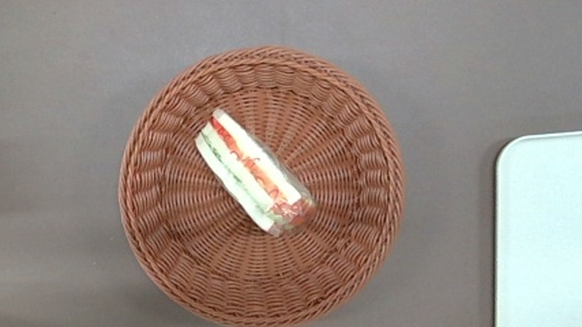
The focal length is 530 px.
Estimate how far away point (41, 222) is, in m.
0.611
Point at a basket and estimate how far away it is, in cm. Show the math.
Position in the image: (237, 275)
Edge pixels: (119, 188), (404, 188)
Size in pixels = 404 - 119 = 285 px
Actual size: about 29.2 cm
Depth = focal length * actual size / size in pixels = 530 * 29.2 / 285 = 54.3 cm
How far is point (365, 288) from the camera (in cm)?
61.8
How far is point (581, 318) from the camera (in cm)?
61.8
